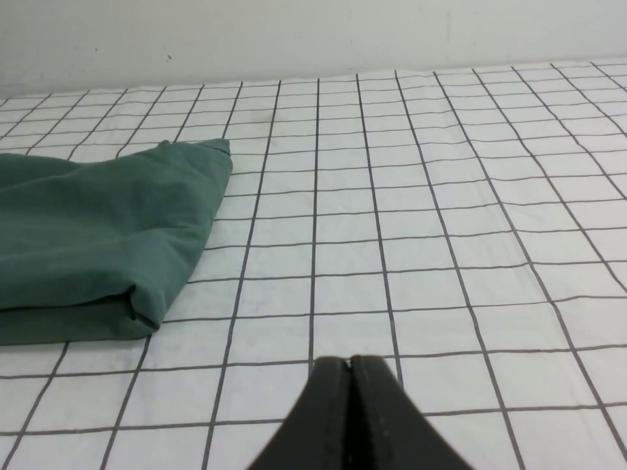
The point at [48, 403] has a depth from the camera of 31.2 cm.
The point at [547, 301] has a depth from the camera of 35.2 cm.
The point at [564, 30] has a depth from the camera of 70.3 cm.
